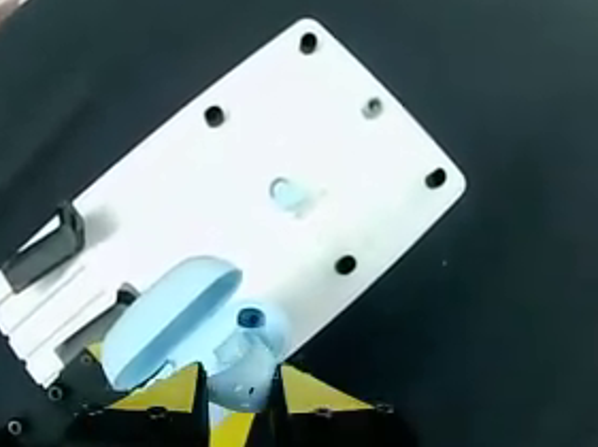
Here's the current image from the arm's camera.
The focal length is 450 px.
The earbud at <250, 350> appears at a camera distance of 4.3 inches.
Measured point to point, the earbud at <250, 350> and point <7, 145> are 10.4 inches apart.
Depth comparison of point <262, 341> and point <505, 92>: the farther is point <505, 92>.
Straight-line distance, point <75, 1> to point <505, 92>: 13.3 inches.
